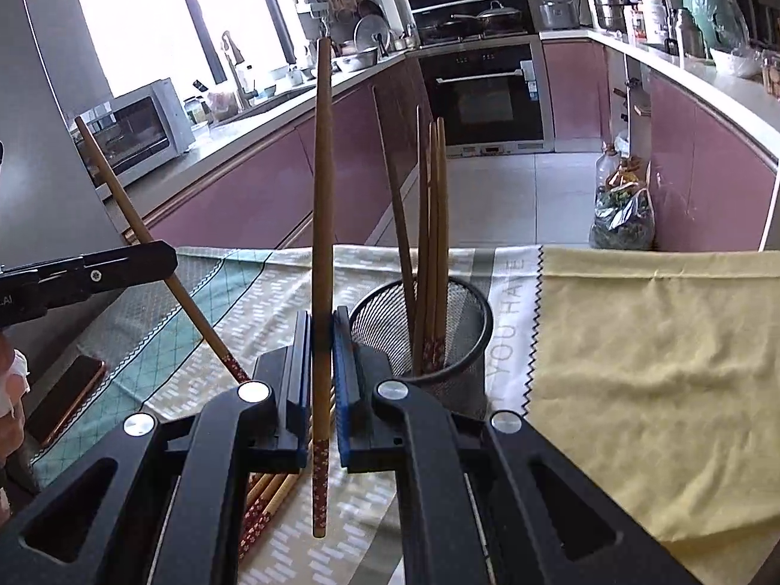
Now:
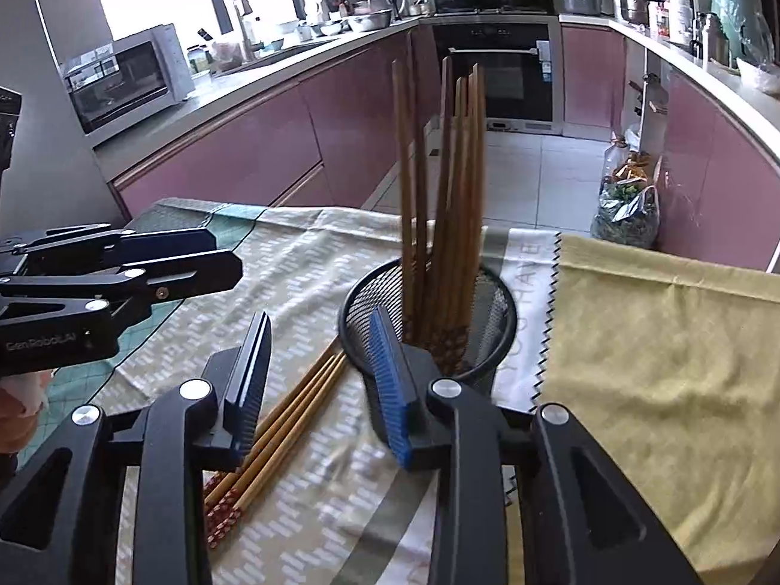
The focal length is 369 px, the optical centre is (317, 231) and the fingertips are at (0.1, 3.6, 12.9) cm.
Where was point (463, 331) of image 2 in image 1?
[443, 340]
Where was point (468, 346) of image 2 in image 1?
[448, 354]
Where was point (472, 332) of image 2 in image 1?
[458, 340]
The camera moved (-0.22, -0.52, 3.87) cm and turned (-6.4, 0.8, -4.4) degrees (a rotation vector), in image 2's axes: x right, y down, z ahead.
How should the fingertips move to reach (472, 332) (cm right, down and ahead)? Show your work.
In image 1: (458, 340)
Lens distortion: too large to triangulate
Depth ≈ 18.1 cm
Right of the camera ≈ 8.4 cm
Down from the camera ≈ 5.4 cm
From the fingertips = (right, down, depth) - fingertips = (8.4, 5.4, 18.1) - (0.1, 3.6, 12.9) = (8.3, 1.8, 5.2) cm
Is that point where the fingertips would close? no
